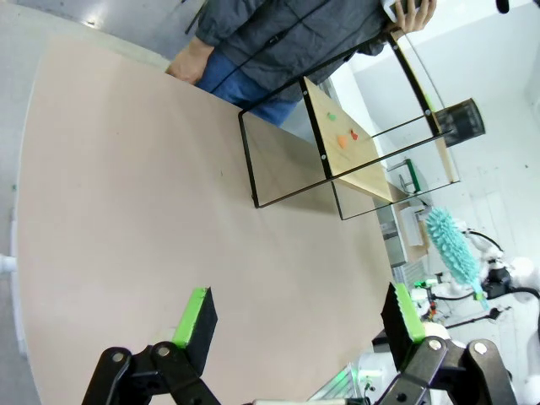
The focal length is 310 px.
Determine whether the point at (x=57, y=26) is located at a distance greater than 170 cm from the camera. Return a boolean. false
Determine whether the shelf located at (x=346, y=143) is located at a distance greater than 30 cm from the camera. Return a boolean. true
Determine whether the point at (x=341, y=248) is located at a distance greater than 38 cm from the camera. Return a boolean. true
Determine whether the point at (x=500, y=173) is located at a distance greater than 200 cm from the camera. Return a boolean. true
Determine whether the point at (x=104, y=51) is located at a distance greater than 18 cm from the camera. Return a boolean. true
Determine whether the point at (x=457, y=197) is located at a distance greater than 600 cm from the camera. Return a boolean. false
